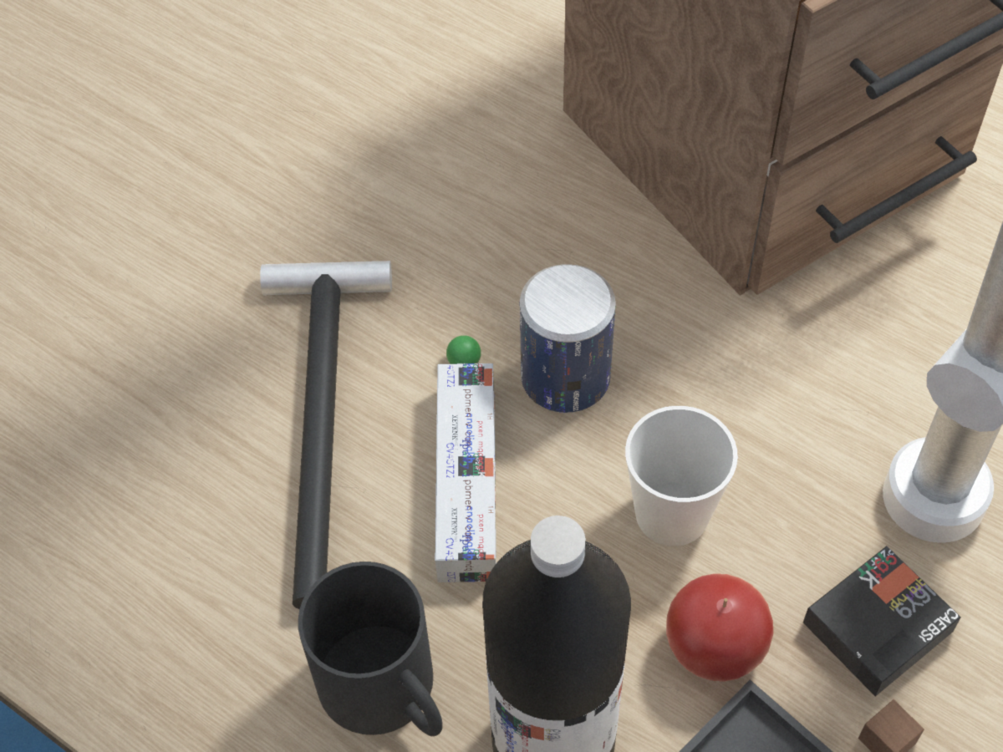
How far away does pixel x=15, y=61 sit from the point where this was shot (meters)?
Approximately 1.49 metres.
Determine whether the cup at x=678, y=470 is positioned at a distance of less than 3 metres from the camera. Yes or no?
Yes.
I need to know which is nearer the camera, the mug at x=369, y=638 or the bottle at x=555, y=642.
The bottle is the nearer one.
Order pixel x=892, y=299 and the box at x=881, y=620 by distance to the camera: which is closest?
Should be the box at x=881, y=620.
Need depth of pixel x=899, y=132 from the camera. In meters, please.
Looks like 1.25 metres.
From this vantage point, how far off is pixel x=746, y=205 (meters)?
That's 1.23 metres.
